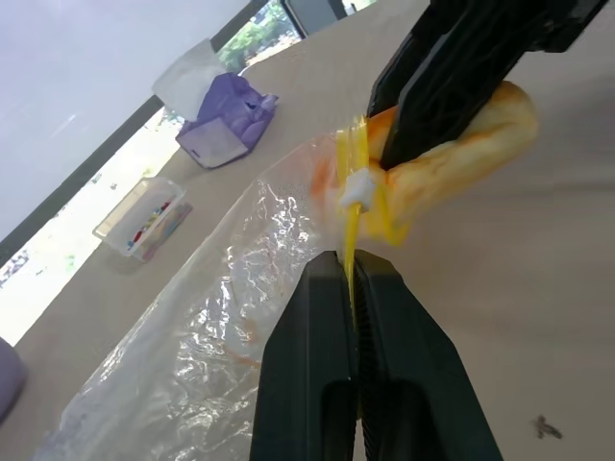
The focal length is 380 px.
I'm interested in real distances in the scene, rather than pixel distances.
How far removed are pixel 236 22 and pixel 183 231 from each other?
27.43 inches

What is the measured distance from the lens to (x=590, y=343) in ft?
0.46

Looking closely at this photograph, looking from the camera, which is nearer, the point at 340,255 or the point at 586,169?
the point at 340,255

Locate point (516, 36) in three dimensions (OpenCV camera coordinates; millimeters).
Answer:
(65, -62, 116)

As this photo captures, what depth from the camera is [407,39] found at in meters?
0.15

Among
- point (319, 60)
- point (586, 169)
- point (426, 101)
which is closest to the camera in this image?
point (426, 101)

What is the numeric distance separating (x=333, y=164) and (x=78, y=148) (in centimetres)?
71.2

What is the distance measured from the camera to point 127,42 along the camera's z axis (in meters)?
0.73

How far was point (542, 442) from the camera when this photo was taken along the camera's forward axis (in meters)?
0.13

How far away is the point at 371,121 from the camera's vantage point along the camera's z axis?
5.43 inches

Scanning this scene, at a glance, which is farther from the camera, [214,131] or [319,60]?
[319,60]

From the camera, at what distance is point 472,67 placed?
0.394 ft

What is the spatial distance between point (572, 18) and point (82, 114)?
2.522 ft

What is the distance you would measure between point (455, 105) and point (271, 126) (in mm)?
381

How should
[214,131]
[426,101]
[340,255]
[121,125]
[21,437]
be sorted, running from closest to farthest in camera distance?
[340,255] < [426,101] < [21,437] < [214,131] < [121,125]

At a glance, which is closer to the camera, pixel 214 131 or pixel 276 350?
pixel 276 350

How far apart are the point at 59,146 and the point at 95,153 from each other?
5.9 cm

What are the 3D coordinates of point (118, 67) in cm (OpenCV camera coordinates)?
(-36.3, -32.4, 72.5)

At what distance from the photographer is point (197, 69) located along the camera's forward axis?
46.6 cm

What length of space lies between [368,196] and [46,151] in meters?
0.72

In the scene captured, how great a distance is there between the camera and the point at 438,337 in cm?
6.7

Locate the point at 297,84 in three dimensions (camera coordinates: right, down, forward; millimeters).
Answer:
(-13, -210, 529)

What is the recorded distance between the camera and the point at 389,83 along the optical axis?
0.15 meters
